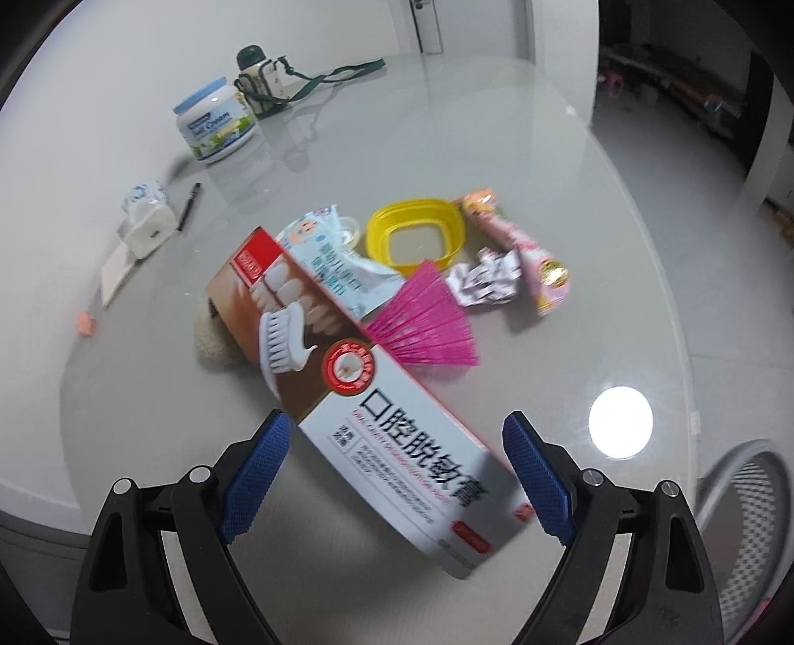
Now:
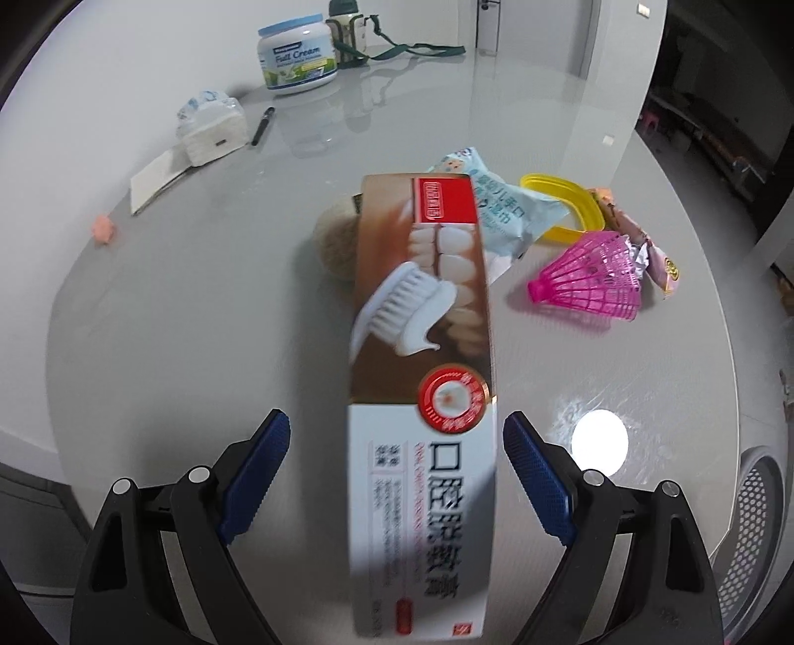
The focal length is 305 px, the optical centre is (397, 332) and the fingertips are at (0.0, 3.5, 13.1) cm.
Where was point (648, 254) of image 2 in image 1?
[520, 262]
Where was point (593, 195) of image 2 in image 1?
[459, 206]
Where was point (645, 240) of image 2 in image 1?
[514, 246]
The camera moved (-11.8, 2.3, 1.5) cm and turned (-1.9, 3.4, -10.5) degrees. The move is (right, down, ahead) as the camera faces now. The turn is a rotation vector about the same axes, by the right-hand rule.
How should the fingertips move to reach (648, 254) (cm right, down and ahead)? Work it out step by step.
Match in image 1: (520, 262)
Lens distortion: too large to triangulate
Depth by eye ≈ 16.8 cm
Right of the camera ≈ 19.2 cm
Down from the camera ≈ -6.0 cm
Offset = (right, down, depth) − fingertips = (19.2, -6.0, 16.8) − (0.0, 3.5, 13.1) = (19.2, -9.5, 3.7) cm
Between the fingers? no
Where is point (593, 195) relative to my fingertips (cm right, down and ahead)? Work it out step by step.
Match in image 1: (459, 206)
Lens distortion: too large to triangulate
Depth by eye ≈ 20.9 cm
Right of the camera ≈ 17.3 cm
Down from the camera ≈ -12.1 cm
Offset = (right, down, depth) − fingertips = (17.3, -12.1, 20.9) − (0.0, 3.5, 13.1) = (17.3, -15.6, 7.8) cm
Between the fingers? no
